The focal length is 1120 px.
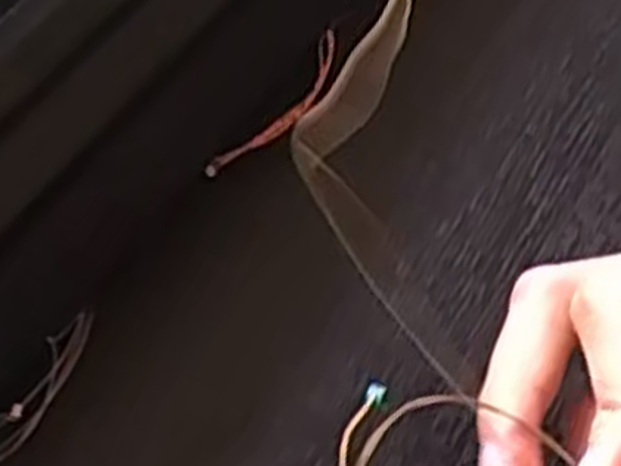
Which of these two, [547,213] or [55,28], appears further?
[547,213]

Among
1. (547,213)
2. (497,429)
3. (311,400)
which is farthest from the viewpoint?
(547,213)

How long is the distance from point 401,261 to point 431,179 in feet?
0.094

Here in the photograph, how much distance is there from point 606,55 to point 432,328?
0.384 ft

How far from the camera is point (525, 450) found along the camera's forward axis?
0.230 metres

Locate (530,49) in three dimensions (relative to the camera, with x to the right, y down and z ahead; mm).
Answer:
(69, -58, 351)

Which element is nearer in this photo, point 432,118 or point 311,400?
point 311,400

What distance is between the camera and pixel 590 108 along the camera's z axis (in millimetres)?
343

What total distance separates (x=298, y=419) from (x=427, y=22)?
13.1cm

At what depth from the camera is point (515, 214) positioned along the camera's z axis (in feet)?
1.052

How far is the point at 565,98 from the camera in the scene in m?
0.342

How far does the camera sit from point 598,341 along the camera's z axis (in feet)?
0.759

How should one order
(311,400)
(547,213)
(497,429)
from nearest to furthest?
(497,429) → (311,400) → (547,213)

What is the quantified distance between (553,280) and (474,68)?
0.349 ft

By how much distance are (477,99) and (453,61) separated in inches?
0.56

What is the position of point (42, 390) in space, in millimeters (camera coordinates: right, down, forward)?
(-64, 37, 266)

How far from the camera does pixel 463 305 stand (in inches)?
11.92

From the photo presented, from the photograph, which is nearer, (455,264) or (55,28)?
(55,28)

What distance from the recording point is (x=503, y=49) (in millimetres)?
349

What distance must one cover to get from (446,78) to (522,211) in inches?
1.88

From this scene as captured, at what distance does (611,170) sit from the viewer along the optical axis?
1.087ft

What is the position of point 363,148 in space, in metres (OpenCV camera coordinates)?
(0.015, -0.024, 0.315)

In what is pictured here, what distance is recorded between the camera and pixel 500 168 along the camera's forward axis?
1.073 ft
